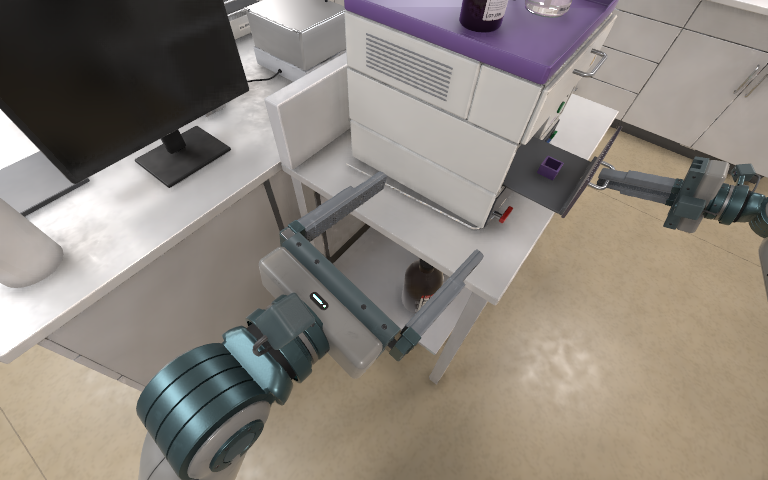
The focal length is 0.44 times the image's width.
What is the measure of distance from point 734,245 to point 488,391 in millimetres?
1639

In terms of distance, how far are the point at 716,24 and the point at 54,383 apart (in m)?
3.431

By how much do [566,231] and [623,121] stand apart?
1.046 metres

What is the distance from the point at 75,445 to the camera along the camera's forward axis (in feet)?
4.123

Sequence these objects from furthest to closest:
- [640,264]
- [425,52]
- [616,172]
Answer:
[640,264]
[616,172]
[425,52]

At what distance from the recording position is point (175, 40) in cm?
80.1

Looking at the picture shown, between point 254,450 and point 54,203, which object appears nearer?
point 54,203

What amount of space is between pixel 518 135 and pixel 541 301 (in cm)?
122.7

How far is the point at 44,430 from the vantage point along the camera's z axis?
1.281 meters

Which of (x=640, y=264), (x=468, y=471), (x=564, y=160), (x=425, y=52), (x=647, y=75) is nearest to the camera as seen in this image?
(x=425, y=52)

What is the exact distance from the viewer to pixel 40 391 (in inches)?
53.39

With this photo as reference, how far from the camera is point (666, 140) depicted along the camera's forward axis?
231.3cm

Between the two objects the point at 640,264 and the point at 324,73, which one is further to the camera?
the point at 640,264

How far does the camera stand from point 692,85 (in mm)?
2003

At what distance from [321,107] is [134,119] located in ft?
1.425

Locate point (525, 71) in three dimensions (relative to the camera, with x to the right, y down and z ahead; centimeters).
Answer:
(22.4, -26.7, 55.8)

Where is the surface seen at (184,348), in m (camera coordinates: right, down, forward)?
(-0.637, 0.347, 1.127)

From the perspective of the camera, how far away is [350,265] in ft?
5.037

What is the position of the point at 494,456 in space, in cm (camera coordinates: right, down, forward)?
(40.1, 78.6, 128.0)

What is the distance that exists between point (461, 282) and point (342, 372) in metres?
1.223

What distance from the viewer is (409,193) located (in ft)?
3.070

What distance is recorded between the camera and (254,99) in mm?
1160

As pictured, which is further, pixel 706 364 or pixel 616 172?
pixel 706 364
